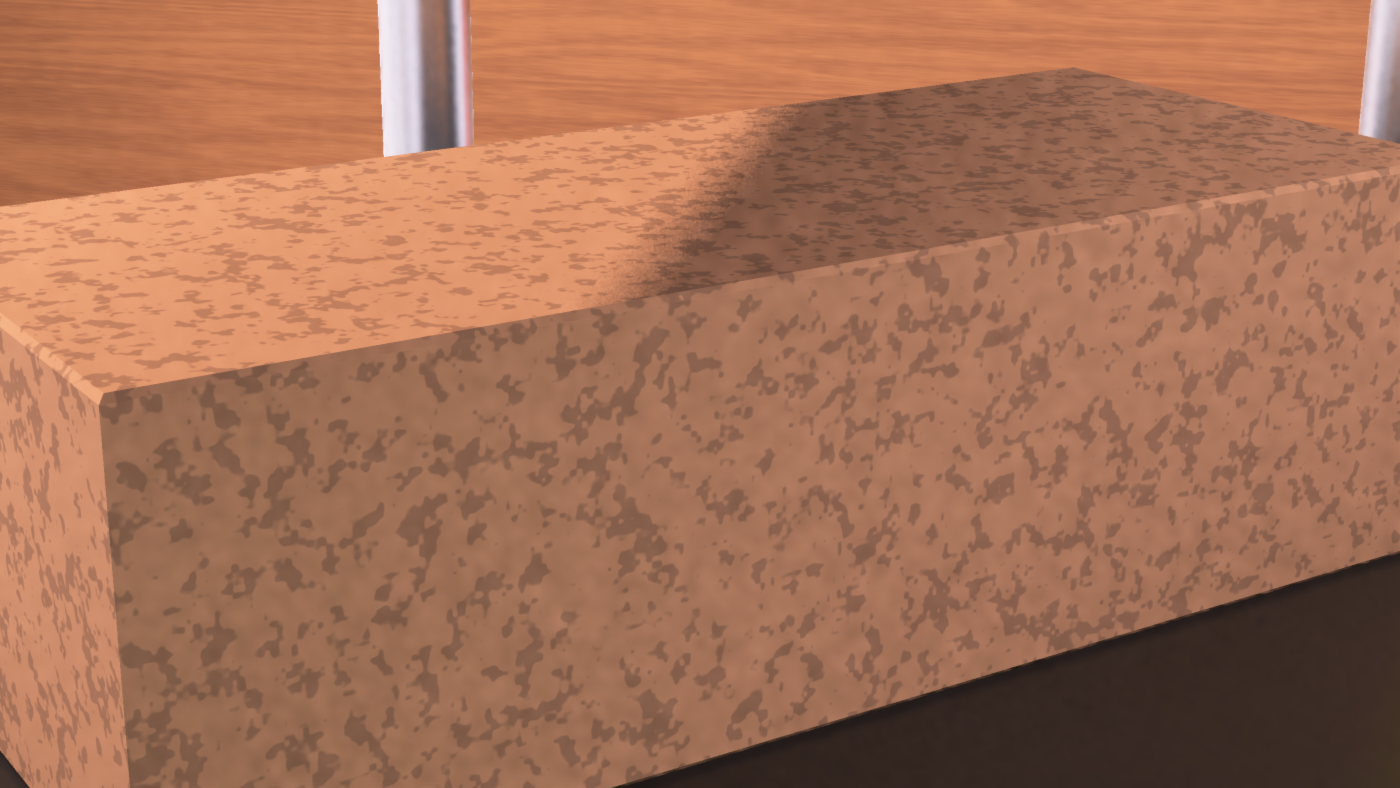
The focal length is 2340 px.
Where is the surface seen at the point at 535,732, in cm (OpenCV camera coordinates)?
(-1.7, 3.6, 24.9)

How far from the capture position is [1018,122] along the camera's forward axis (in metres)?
0.33

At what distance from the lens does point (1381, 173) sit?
30.0 cm

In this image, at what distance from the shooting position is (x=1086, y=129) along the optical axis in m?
0.32

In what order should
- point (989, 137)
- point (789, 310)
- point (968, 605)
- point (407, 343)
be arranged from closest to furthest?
point (407, 343), point (789, 310), point (968, 605), point (989, 137)

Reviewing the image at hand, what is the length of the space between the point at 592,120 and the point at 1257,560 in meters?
3.26

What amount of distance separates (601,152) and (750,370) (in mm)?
65

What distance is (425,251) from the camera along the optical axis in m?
0.26

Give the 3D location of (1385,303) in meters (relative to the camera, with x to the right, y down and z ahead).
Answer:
(0.090, -0.012, 0.307)

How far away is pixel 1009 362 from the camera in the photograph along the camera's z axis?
0.27 metres

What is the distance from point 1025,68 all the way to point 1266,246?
10.078 ft

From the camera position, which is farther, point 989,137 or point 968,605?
point 989,137

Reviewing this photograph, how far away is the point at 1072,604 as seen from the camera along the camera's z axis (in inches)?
11.39

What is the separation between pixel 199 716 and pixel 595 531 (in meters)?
0.05

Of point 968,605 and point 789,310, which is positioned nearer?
point 789,310

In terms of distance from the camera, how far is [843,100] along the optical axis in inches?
13.41

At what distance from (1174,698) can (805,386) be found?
0.208 ft

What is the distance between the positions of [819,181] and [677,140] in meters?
0.03

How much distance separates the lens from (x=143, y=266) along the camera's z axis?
9.98 inches

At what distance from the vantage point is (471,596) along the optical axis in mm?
240

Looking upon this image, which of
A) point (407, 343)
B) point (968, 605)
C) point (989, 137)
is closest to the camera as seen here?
point (407, 343)

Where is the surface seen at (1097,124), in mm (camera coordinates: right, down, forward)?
(55, -37, 325)
